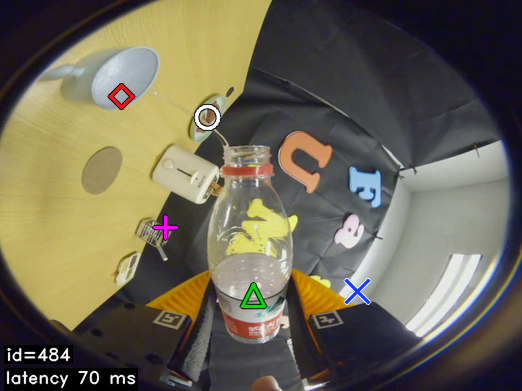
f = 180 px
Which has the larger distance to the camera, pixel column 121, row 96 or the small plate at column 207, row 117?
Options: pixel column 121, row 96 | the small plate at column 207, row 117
the small plate at column 207, row 117
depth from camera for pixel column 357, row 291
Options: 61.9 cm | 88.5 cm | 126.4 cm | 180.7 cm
126.4 cm
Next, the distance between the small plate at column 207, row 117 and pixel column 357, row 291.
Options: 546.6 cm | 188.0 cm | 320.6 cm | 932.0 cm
188.0 cm
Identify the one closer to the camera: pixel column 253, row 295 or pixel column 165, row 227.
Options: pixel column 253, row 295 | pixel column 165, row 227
pixel column 253, row 295
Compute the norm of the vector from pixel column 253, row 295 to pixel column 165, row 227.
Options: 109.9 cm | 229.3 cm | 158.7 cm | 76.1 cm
76.1 cm
